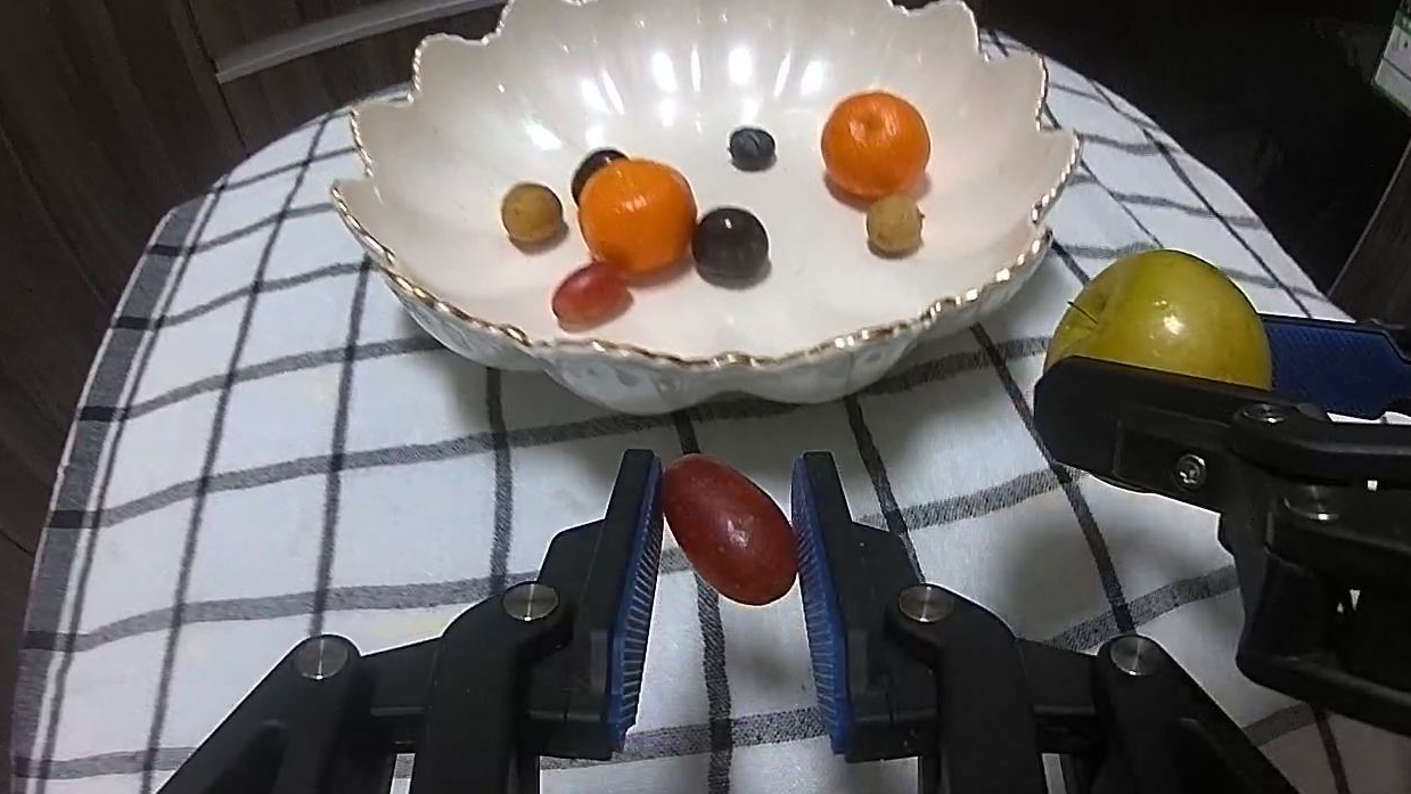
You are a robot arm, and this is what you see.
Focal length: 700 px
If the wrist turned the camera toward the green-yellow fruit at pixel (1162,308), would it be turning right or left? right
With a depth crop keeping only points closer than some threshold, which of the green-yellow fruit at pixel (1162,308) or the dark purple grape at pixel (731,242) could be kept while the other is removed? the green-yellow fruit
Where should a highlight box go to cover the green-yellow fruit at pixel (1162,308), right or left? right
